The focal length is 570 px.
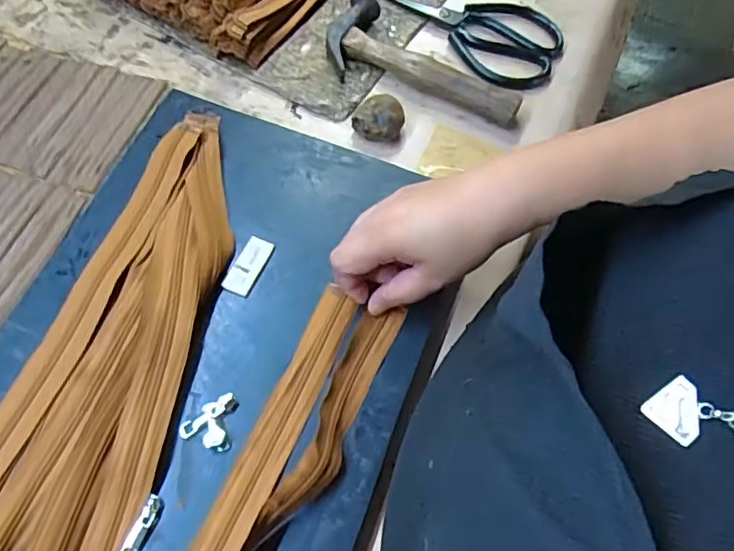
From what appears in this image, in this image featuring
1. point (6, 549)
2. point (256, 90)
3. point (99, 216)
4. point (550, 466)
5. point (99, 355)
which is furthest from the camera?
point (256, 90)

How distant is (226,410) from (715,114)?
0.376 metres

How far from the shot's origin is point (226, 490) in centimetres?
37.8

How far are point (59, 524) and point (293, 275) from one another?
0.224 m

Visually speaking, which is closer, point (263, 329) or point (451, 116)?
point (263, 329)

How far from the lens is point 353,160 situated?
0.494 meters

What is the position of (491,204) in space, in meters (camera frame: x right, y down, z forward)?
(0.081, -0.046, 0.370)

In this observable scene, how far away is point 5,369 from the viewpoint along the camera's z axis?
40.3 centimetres

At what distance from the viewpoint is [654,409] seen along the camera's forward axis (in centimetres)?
21.2

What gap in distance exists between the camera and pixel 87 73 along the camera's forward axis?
1.762 feet

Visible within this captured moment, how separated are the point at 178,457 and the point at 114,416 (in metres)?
0.050

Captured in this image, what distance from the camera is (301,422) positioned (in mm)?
396

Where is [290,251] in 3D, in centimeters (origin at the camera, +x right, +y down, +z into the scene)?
(-6.1, -1.9, 45.4)

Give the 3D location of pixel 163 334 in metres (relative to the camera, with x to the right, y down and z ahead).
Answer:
(-0.142, 0.041, 0.397)

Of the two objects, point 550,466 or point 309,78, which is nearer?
point 550,466

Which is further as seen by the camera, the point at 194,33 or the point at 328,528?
the point at 194,33

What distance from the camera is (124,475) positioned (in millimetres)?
369

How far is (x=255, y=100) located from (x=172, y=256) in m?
0.195

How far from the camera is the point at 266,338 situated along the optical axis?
42.6 centimetres

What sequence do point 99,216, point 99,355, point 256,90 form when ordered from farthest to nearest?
point 256,90 → point 99,216 → point 99,355

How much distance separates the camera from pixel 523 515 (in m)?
0.211

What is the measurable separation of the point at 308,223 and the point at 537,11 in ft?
1.210

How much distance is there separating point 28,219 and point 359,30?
13.44 inches
